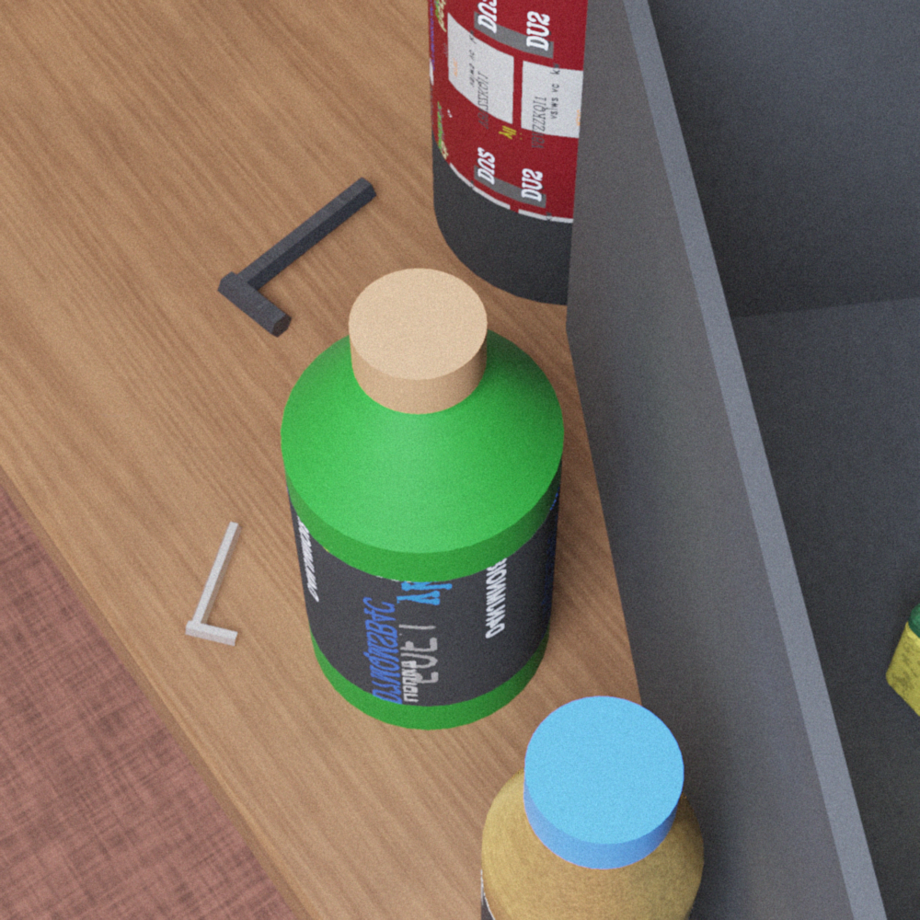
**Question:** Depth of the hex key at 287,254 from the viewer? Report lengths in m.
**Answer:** 0.591 metres

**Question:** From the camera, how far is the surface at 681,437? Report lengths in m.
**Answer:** 0.412 metres

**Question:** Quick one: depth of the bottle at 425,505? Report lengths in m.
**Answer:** 0.427 metres

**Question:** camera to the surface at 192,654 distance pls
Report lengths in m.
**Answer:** 0.525 metres

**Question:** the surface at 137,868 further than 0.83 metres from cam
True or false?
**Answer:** true

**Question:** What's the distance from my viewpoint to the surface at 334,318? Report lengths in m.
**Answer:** 0.586 metres

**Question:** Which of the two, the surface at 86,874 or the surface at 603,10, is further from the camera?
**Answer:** the surface at 86,874

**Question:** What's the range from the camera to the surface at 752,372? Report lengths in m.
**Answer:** 0.571 metres

